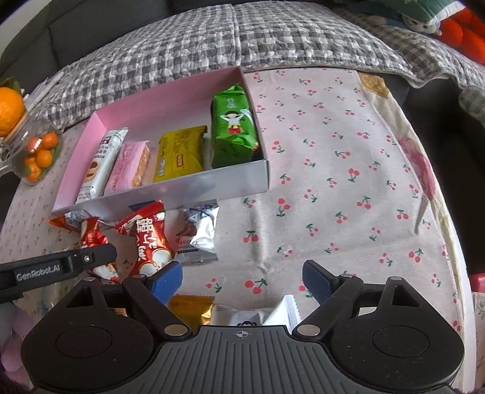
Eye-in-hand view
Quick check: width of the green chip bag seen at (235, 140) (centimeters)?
4.0 centimeters
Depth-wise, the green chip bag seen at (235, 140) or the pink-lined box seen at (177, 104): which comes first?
the green chip bag
